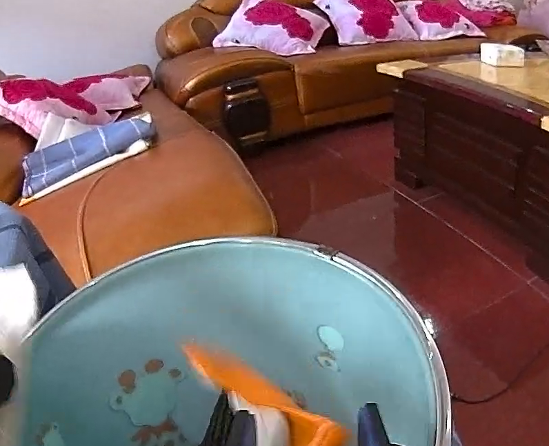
- Is the camera more than 20 cm away from the teal basin @ (239,302)? Answer yes or no.
- yes
- Work out how far the point at (445,304) is from the camera's viewpoint. Measure in centimetres. Answer in a sentence.
- It's roughly 99 cm from the lens.
- Is the point at (427,134) in front of the point at (145,264), as seen from the camera? Answer yes or no.
- no
- How much farther than the point at (78,200) is the point at (453,1) from the camera? Measure in centimetres. Tell me briefly.
- Approximately 150 cm.
- Please determine whether the point at (180,120) is closer to the camera than the point at (508,183). Answer yes or no.
- no
- Between the point at (445,304) and the teal basin @ (239,302), what's the distance? Measure in centimetres. Answer in a sentence.
- They're about 88 cm apart.
